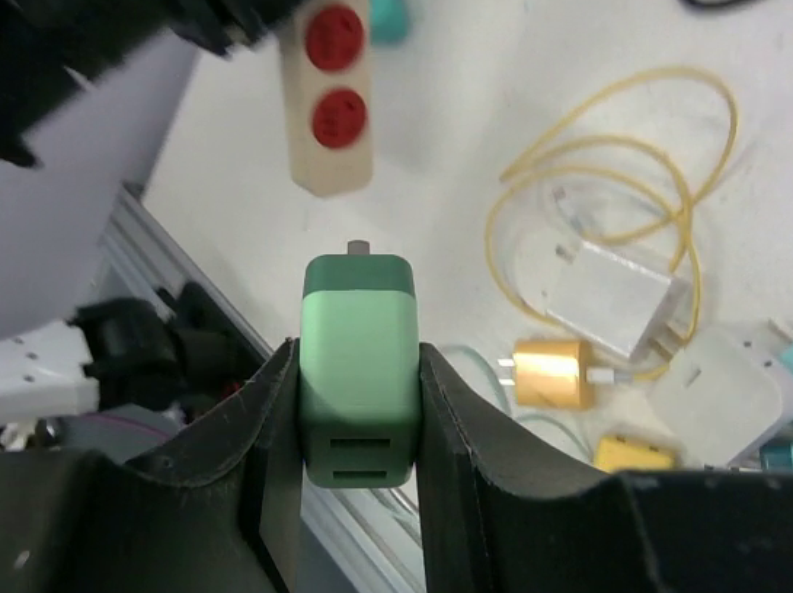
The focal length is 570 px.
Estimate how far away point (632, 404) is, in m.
0.343
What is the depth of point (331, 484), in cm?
12.9
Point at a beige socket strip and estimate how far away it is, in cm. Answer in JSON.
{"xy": [328, 172], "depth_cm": 35.2}
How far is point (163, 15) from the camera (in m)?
0.256
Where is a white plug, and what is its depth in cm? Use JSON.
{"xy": [725, 397], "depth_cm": 28.2}
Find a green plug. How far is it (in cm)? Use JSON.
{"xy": [360, 327], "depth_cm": 12.5}
